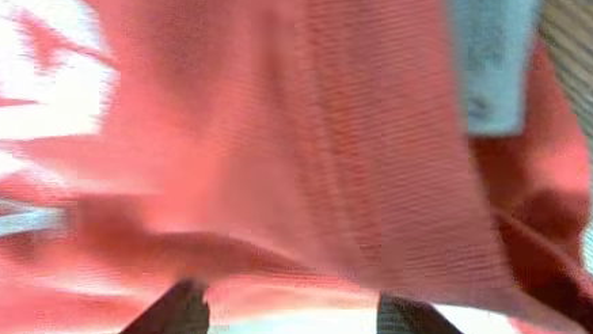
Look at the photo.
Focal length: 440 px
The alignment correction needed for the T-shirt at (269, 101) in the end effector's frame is 0.5 cm to the left and 3.4 cm up.
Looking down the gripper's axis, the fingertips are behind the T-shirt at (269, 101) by 3.3 cm.
